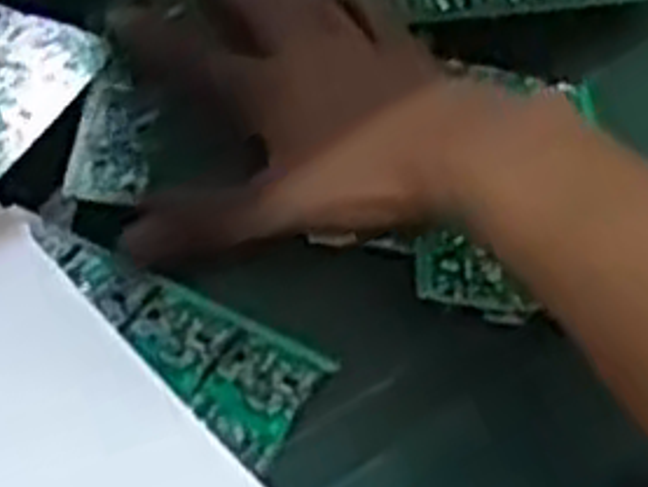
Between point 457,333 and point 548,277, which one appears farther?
point 457,333

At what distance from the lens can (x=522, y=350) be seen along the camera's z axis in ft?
1.81

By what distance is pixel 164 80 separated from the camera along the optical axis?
60.7 cm

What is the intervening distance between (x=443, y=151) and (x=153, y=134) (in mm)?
131

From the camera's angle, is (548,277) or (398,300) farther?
(398,300)

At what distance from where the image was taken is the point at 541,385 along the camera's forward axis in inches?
21.22

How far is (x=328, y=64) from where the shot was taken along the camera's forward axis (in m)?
0.59

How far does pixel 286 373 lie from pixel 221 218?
63mm

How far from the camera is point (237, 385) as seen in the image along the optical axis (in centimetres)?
51.4

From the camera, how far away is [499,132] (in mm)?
518

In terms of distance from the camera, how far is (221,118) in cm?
58.4

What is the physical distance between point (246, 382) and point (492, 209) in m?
0.10

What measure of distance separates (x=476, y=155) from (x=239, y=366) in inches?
4.18

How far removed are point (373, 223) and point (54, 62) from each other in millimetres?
154

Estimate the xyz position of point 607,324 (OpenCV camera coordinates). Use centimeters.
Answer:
(8.4, 2.4, 46.5)

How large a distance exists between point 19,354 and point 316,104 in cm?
22.1

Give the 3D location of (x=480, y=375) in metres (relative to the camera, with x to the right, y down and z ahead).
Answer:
(0.055, 0.047, 0.545)

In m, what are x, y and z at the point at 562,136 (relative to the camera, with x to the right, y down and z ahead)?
(0.078, -0.035, 0.511)

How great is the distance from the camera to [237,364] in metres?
0.52

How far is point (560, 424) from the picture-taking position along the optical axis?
0.53 m

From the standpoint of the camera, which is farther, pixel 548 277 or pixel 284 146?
pixel 284 146
